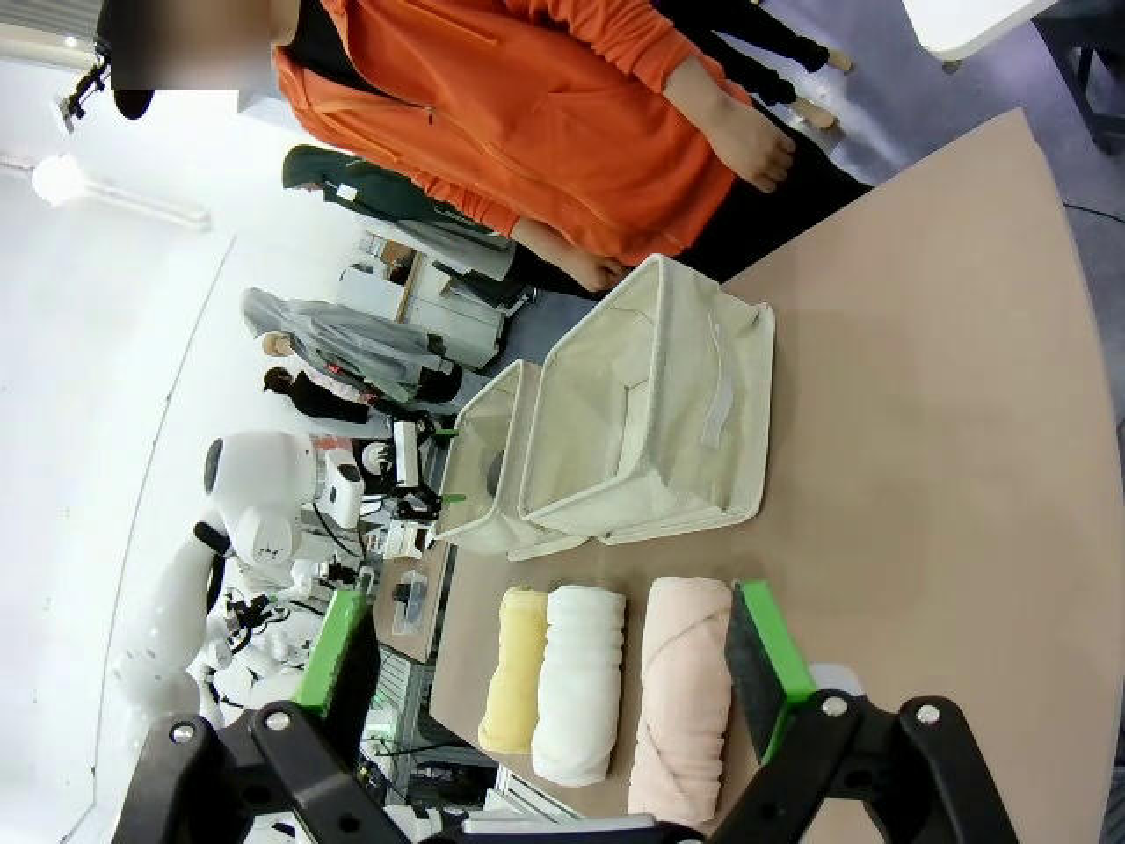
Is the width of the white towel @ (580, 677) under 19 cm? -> Yep
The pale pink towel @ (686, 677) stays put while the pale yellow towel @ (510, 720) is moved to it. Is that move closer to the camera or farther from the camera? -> closer
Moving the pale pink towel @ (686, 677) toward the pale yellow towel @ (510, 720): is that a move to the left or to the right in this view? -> left
